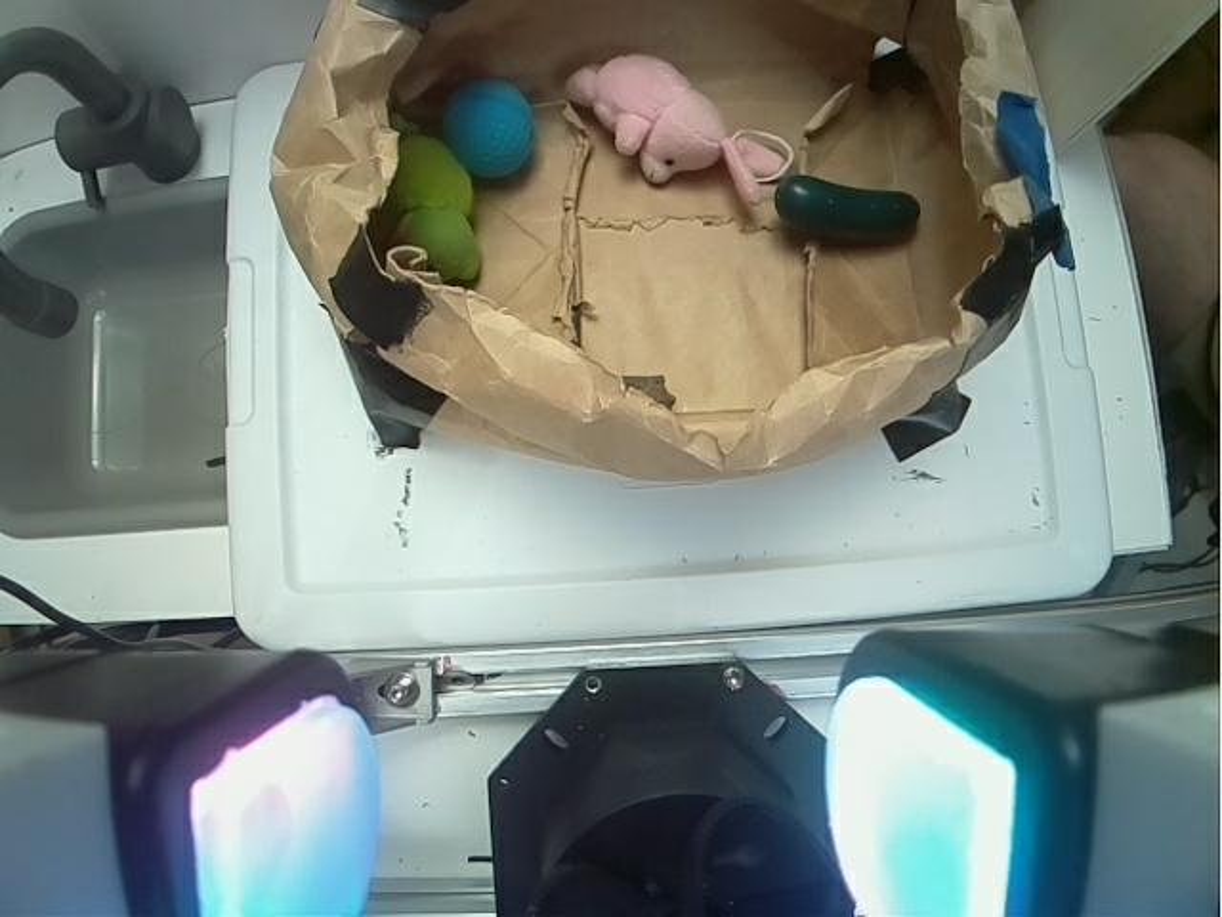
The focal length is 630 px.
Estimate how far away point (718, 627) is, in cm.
27.9
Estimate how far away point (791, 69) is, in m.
0.299
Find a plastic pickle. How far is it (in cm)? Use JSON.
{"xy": [844, 209], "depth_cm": 26.6}
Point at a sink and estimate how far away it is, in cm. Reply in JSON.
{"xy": [105, 365], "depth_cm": 36.7}
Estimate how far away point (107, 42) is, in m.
0.278
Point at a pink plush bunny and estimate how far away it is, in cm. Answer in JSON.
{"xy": [659, 119], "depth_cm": 27.1}
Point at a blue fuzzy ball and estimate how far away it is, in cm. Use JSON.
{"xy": [491, 128], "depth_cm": 26.9}
